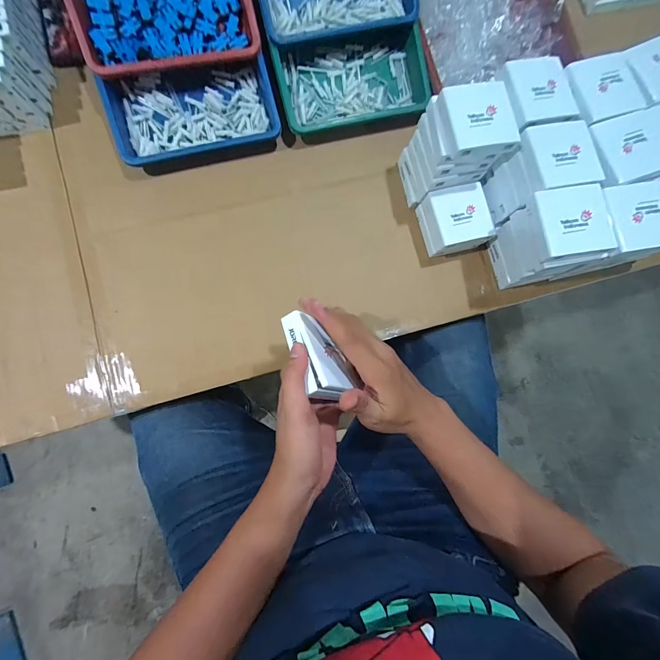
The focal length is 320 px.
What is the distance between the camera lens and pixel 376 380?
0.307 metres

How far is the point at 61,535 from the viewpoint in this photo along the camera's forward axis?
1.064 m

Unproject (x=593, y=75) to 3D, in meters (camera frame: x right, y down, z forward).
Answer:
(0.338, -0.328, 0.414)

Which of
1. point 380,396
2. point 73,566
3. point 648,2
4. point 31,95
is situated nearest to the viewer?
point 380,396

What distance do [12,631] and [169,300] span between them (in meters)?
1.345

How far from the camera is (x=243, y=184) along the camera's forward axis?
1.834ft

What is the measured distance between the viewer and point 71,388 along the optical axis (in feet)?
1.478

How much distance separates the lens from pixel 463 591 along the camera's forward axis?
0.286 meters

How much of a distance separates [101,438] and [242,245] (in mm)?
924

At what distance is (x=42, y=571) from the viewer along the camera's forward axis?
3.490 ft

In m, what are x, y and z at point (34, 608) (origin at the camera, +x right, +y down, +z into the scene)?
(-0.969, 0.912, 1.055)

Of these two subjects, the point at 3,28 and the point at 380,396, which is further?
the point at 3,28

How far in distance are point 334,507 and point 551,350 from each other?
1294mm

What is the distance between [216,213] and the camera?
565mm

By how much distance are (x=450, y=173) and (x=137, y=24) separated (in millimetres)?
482

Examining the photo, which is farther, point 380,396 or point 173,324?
point 173,324

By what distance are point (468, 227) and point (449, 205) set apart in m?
0.043

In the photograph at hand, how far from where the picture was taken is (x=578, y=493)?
1375 mm

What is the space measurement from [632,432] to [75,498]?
6.637 feet

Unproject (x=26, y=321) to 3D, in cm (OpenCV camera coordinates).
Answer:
(-43.4, -1.3, 46.1)

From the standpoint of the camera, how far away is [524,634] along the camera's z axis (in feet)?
0.765

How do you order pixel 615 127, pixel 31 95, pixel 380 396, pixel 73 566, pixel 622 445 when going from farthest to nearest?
pixel 622 445 → pixel 73 566 → pixel 31 95 → pixel 615 127 → pixel 380 396

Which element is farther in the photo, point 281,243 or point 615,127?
point 281,243
